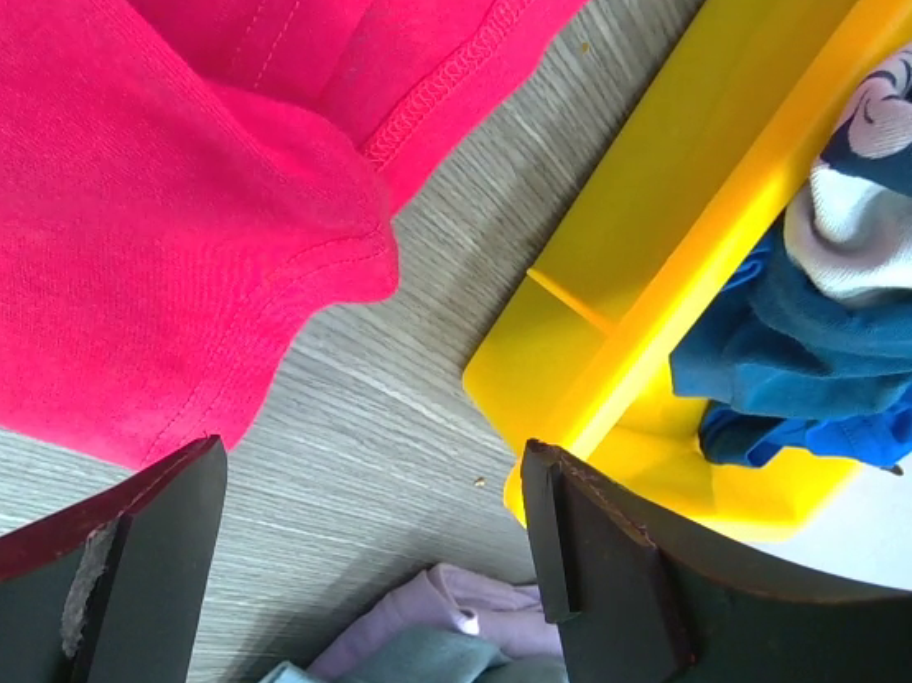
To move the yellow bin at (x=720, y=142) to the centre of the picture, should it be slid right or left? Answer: Left.
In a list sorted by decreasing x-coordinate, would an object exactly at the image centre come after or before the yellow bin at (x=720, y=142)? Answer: After.
